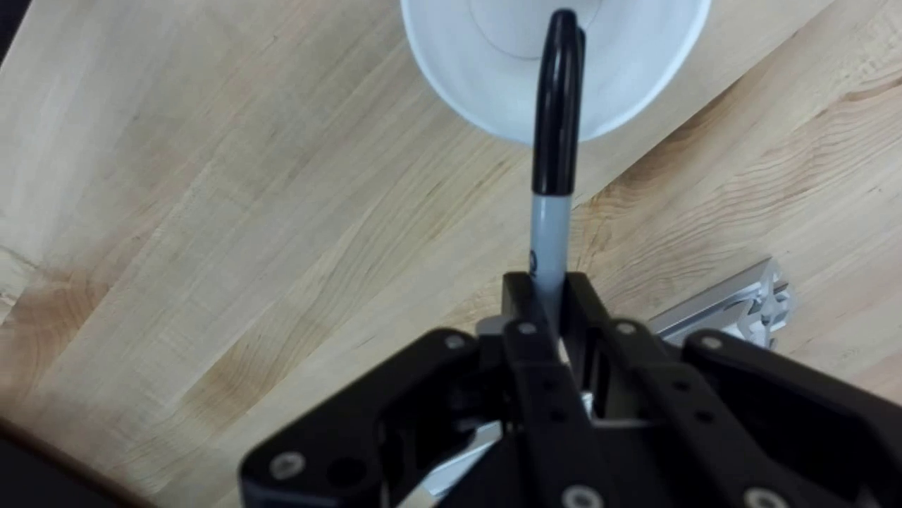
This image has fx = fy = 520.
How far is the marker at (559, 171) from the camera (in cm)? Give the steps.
Actual size ≈ 1.2 cm
Endpoints: (533, 170), (574, 173)
Size in pixels = sqrt((574 - 533)^2 + (173 - 170)^2) = 41 px
Distance from the camera = focal length * actual size / size in pixels = 520 * 1.2 / 41 = 15.2 cm
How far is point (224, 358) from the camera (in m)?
0.37
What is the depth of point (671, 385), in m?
0.10
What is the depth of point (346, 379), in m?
0.37
